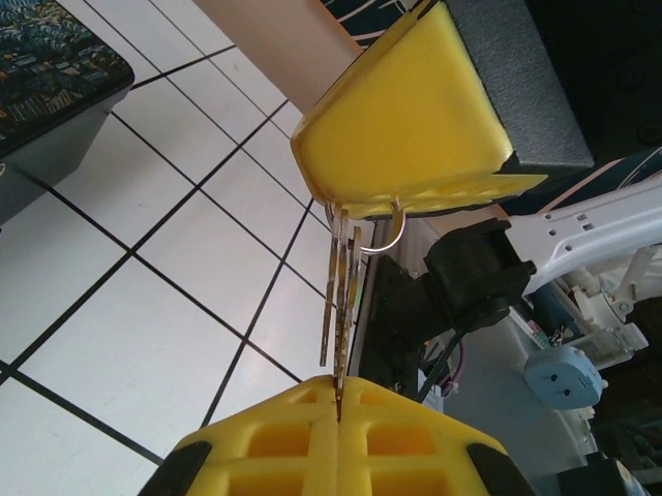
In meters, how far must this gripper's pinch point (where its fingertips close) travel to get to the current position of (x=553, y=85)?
0.09

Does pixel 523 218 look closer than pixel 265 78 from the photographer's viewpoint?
Yes

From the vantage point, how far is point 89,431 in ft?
0.66

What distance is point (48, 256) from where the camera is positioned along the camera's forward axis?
0.23m

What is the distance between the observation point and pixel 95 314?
0.23m

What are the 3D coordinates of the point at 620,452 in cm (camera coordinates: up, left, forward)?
(-149.3, -215.2, 299.6)

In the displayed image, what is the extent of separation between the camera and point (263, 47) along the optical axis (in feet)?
2.02

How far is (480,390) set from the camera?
518mm

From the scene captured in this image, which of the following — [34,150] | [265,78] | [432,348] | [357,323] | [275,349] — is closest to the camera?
[34,150]

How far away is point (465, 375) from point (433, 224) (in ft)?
0.97

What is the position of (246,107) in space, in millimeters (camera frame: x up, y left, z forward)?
(171, 99, 491)

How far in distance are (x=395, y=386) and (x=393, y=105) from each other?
0.35 metres

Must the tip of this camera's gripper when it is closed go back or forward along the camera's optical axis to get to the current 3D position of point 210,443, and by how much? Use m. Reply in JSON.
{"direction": "back", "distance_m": 0.030}

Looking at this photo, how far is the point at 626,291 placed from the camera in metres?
1.27

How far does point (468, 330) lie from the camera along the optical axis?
0.38 m

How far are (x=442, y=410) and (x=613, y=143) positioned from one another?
383mm

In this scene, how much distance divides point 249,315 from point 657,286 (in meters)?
1.56

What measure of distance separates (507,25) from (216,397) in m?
0.25

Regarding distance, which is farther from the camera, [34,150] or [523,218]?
[523,218]

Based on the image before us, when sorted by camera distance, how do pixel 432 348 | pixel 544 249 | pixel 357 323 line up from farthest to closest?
pixel 432 348
pixel 357 323
pixel 544 249

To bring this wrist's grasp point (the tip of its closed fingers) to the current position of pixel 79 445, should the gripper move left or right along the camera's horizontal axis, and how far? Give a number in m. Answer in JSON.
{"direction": "left", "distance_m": 0.122}

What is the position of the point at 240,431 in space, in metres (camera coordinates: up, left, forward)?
(-0.030, 0.015, 0.068)

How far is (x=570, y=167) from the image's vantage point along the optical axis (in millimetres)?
92

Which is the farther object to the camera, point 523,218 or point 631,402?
point 631,402

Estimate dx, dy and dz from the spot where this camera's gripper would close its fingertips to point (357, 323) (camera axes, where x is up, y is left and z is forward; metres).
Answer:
(-0.039, -0.027, 0.314)

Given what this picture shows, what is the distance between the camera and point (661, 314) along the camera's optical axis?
3.03 meters

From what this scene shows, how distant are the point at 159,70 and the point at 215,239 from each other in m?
0.20
